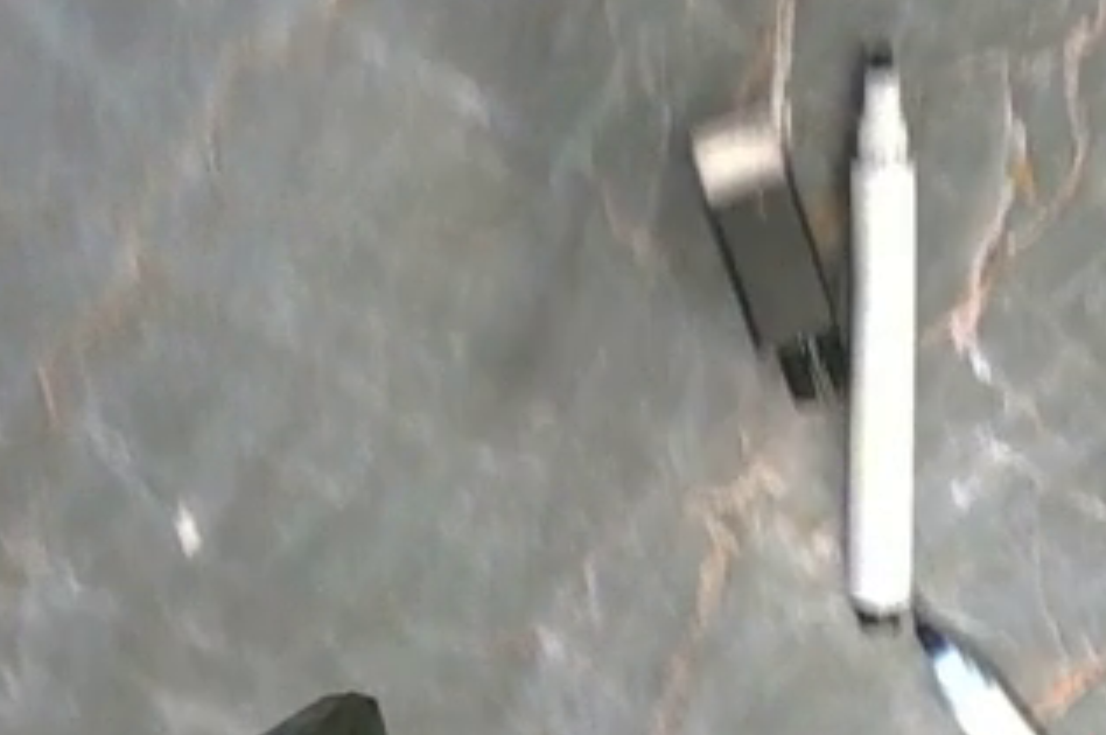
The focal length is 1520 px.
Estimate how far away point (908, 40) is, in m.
0.21
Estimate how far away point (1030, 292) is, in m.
0.22
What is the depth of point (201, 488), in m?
0.23
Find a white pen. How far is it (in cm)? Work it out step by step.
Location: (880, 379)
Edge pixels: (882, 47), (882, 624)
Size in pixels = 624 - 47 = 577 px
Actual size: about 8.4 cm
Depth = focal length * actual size / size in pixels = 1520 * 8.4 / 577 = 22.1 cm
